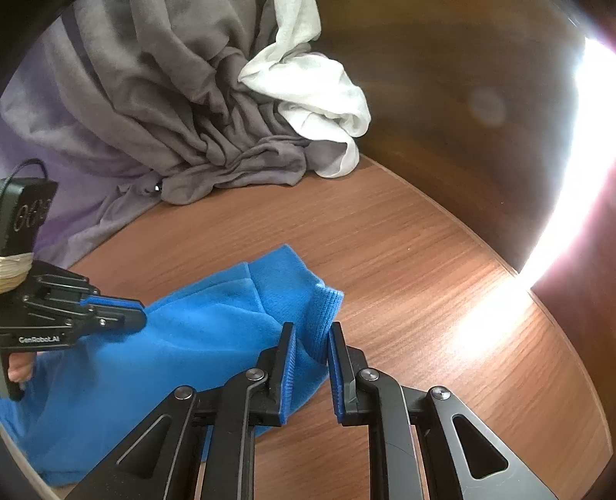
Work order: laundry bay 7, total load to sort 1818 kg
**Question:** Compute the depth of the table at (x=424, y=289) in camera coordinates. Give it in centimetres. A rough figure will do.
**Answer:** Around 15 centimetres.

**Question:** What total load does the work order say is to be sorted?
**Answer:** 1818 kg

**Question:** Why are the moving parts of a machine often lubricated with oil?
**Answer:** Oil reduces friction and wear between the parts as they move.

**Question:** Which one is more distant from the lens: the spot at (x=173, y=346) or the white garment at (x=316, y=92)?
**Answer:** The white garment.

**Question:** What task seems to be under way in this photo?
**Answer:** A piece of blue fabric is being handled with grippers, perhaps to fold or straighten it.

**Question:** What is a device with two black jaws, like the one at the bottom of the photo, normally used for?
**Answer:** It is used to grasp, hold and move objects.

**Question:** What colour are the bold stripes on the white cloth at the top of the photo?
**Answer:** It has no stripes; it's plain white.

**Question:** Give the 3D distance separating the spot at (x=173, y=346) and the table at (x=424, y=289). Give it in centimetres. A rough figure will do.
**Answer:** Around 17 centimetres.

